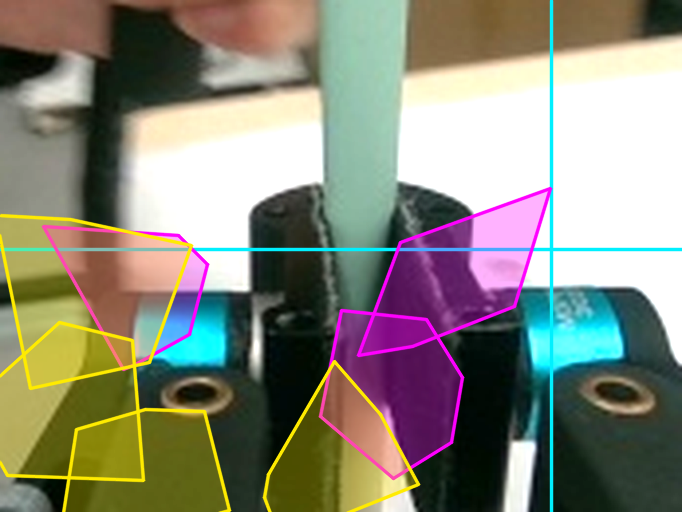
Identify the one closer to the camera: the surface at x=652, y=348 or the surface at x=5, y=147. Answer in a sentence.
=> The closer one is the surface at x=652, y=348.
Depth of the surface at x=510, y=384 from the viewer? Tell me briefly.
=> Looks like 83 mm.
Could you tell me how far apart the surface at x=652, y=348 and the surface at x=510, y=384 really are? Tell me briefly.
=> approx 16 mm
